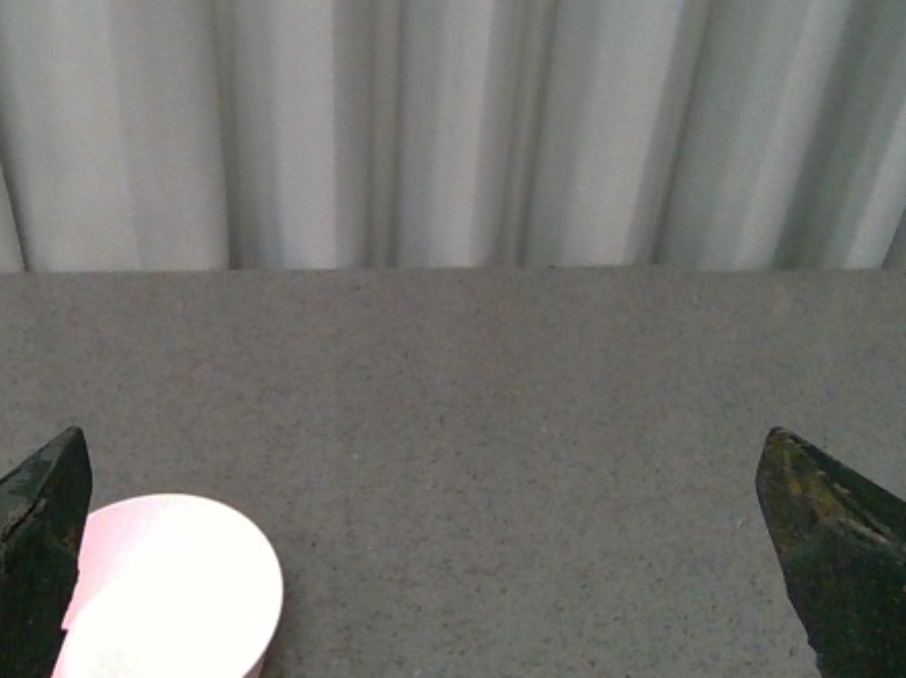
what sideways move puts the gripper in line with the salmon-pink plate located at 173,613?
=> Left: 0.094 m.
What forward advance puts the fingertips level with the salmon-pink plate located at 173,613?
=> 0.192 m.
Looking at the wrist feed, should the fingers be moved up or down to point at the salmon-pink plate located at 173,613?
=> Down.
